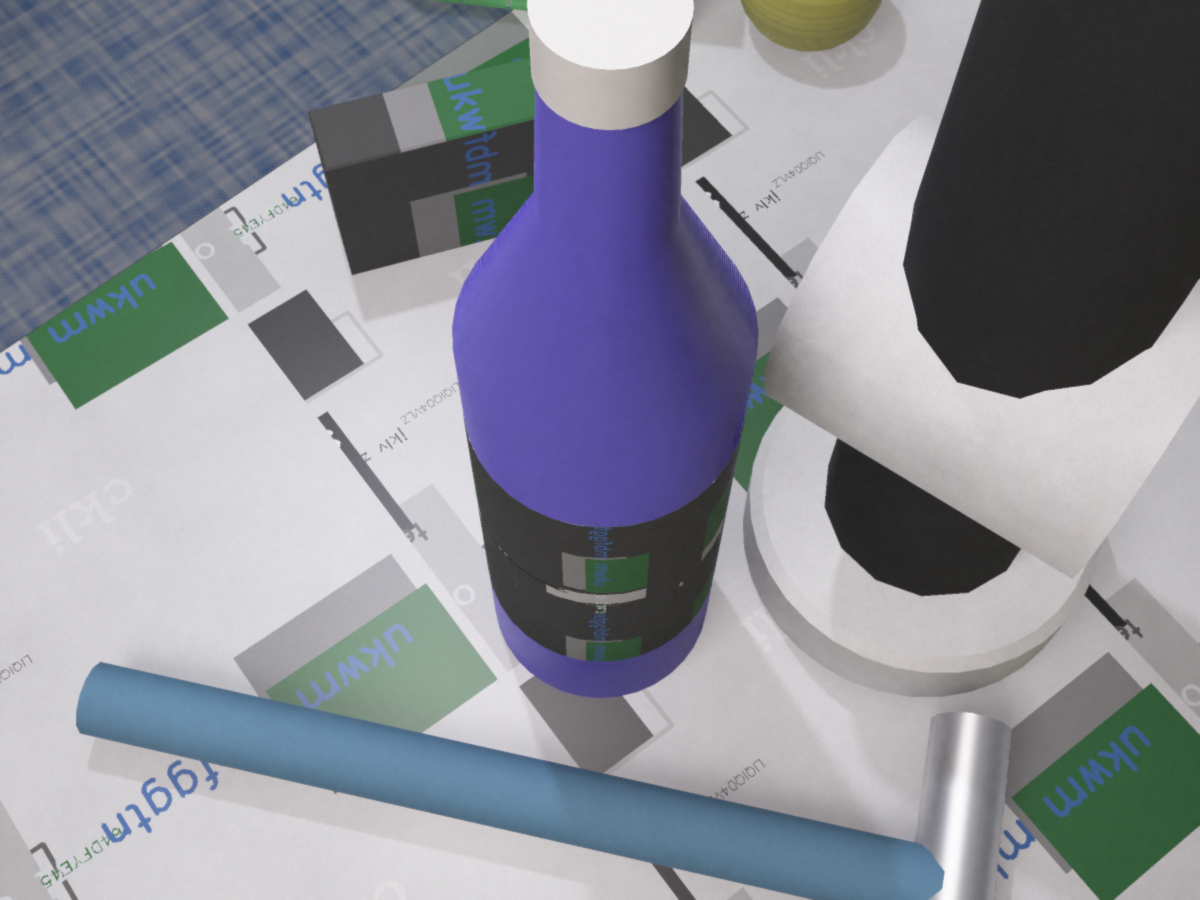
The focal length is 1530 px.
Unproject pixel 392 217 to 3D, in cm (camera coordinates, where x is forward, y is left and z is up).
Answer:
(57.9, 7.8, 8.8)

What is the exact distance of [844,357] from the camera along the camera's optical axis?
0.404m

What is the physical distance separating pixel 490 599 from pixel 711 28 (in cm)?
27.6

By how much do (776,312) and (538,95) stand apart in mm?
317

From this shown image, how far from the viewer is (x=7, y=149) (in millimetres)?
631

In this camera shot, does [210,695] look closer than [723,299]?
No

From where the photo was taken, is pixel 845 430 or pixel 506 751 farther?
pixel 506 751

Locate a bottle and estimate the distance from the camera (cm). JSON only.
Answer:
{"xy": [604, 363], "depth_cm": 34.3}

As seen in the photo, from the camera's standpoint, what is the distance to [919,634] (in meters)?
0.504

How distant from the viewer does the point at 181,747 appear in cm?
50.3

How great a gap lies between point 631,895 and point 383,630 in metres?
0.126

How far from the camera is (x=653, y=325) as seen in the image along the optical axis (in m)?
0.339

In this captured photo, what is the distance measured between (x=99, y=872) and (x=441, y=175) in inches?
10.61

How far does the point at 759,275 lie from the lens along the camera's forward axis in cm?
60.6

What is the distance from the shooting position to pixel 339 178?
54.9 cm

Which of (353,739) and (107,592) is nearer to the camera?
(353,739)

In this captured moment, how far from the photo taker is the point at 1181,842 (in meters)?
0.510

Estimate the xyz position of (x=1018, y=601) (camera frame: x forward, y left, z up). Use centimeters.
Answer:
(51.0, -13.9, -5.0)
